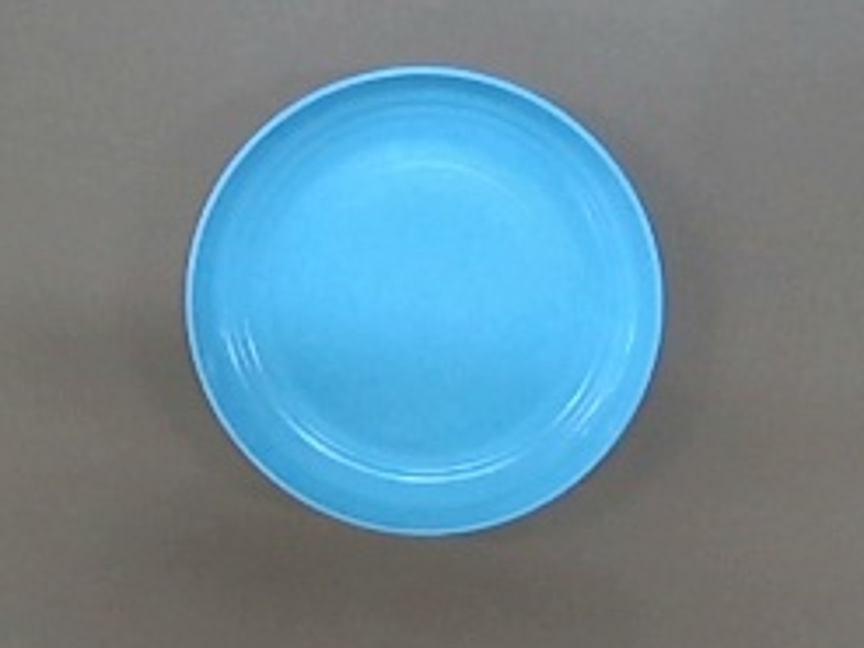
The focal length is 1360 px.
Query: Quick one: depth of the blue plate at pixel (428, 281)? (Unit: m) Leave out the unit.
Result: 0.581
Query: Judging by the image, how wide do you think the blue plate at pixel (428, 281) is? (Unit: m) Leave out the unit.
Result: 0.196
